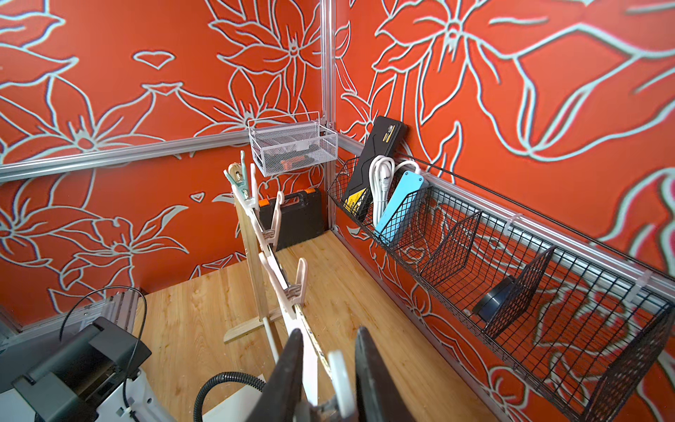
| shallower of the surface at [162, 62] and the surface at [597, 283] | surface at [597, 283] |
| distant one of the surface at [234, 172], the surface at [294, 143] | surface at [294, 143] |
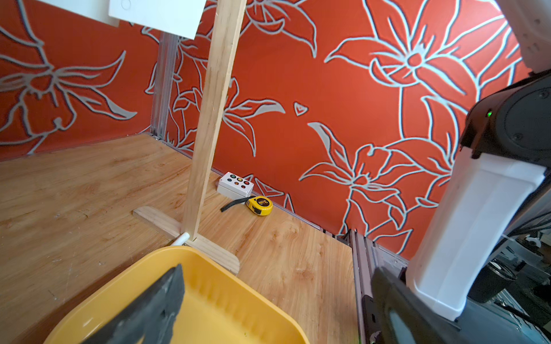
| shallower of the surface at [116, 188] and the surface at [260, 121] | surface at [116, 188] |
| distant one of the surface at [60, 174], the surface at [431, 176] | surface at [431, 176] |
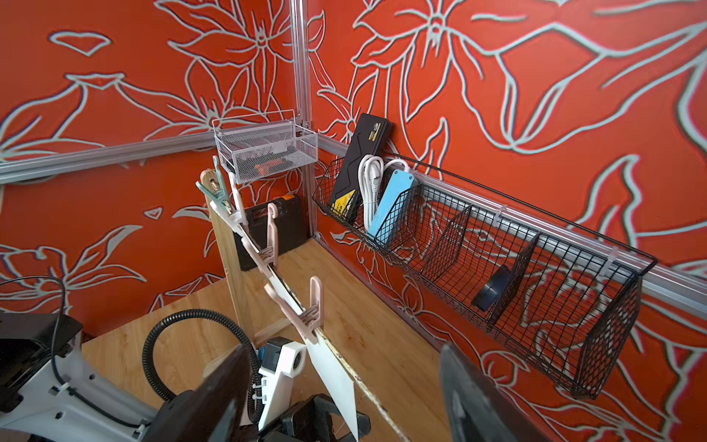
| shallower of the surface at [383, 325] and the surface at [487, 206] | surface at [487, 206] |
| distant one of the surface at [198, 260], the surface at [78, 30] | surface at [198, 260] |
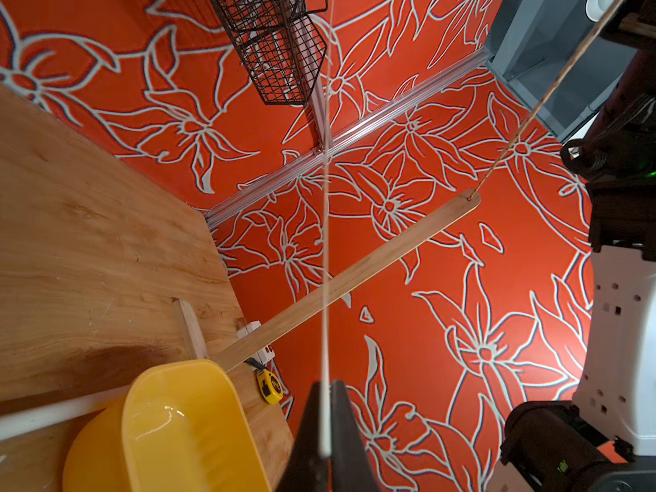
| shallower of the surface at [541, 420] and the surface at [623, 430] | surface at [623, 430] |
| distant one of the surface at [235, 217], the surface at [304, 73] | surface at [235, 217] |
